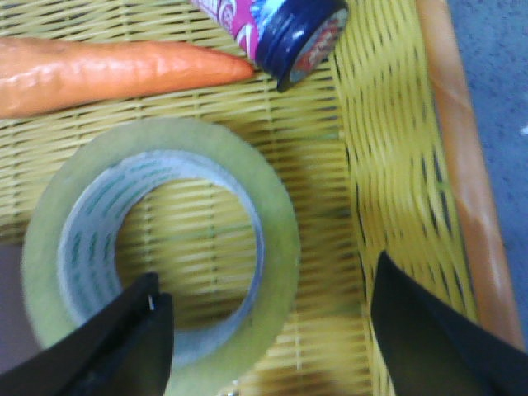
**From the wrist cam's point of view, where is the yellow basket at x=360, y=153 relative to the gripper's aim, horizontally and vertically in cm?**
right: 4.5 cm, up: 1.6 cm

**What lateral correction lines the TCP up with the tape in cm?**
left: 8.0 cm

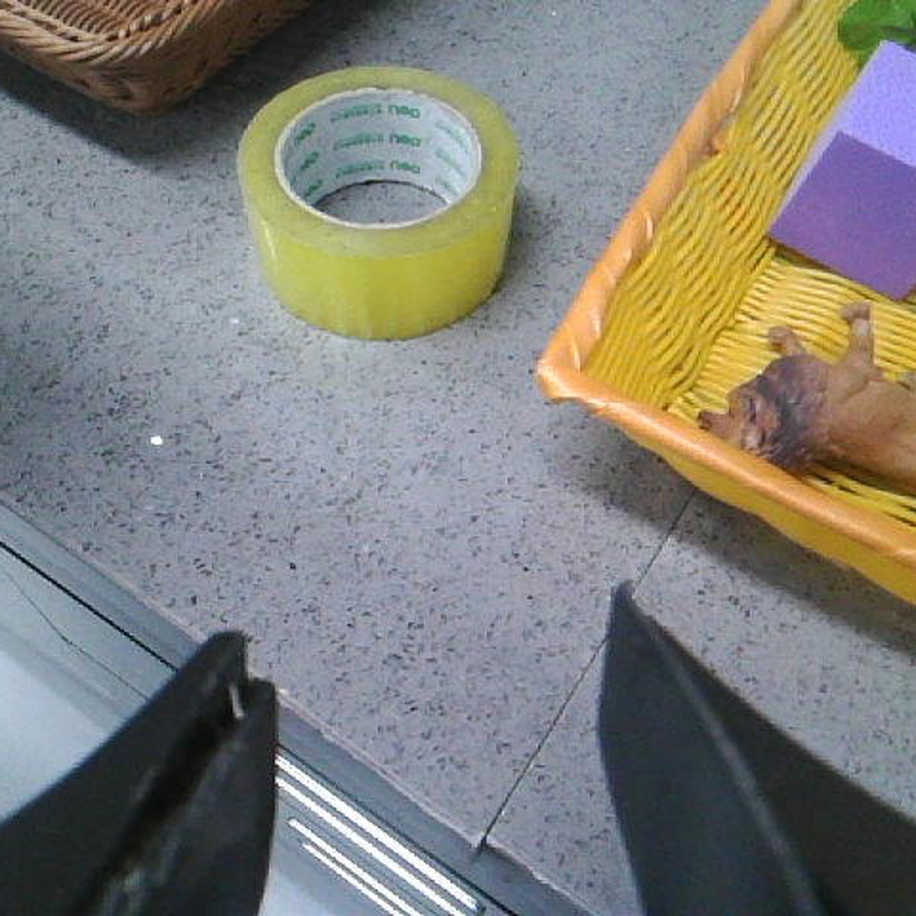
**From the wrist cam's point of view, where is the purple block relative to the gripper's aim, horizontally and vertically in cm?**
right: 17.0 cm, up: 4.1 cm

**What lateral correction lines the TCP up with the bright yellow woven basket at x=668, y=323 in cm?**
right: 8.7 cm

